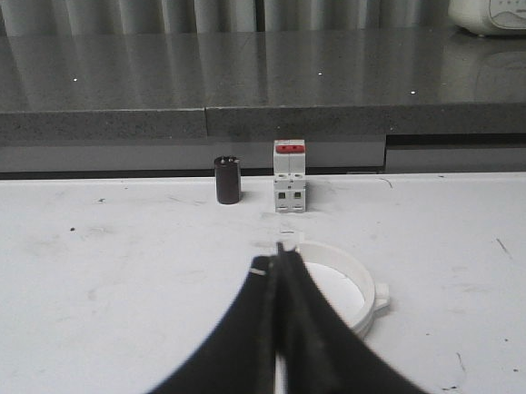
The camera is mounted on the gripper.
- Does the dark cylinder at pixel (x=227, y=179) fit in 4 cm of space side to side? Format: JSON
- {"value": true}
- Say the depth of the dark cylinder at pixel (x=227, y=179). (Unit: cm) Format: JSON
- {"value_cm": 51.5}
